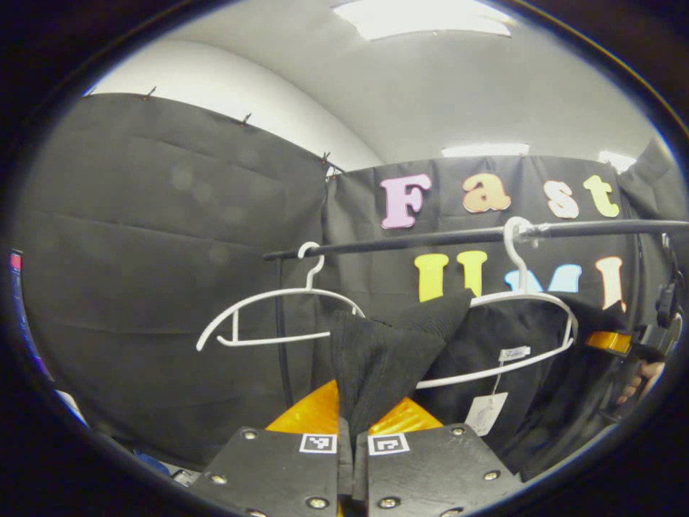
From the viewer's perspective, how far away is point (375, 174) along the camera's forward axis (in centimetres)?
128.1

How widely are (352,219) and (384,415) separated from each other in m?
1.219

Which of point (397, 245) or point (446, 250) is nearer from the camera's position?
point (397, 245)

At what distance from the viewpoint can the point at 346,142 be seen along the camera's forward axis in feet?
7.505

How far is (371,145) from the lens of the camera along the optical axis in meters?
2.804

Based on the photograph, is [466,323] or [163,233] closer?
[466,323]

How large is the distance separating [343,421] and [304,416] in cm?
1.7

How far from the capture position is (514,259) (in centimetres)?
19.9

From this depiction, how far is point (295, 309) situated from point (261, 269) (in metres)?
0.285

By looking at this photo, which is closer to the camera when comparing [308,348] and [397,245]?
[397,245]

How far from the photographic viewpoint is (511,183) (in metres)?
0.867

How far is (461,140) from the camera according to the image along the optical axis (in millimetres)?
2376

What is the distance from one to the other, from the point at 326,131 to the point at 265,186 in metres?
1.460

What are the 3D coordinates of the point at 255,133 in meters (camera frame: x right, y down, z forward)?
(-0.500, -0.785, 1.029)

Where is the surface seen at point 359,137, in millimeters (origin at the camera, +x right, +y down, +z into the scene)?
(193, -1813, 2637)

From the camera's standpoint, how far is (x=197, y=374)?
625mm

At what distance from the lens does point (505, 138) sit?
2026 mm
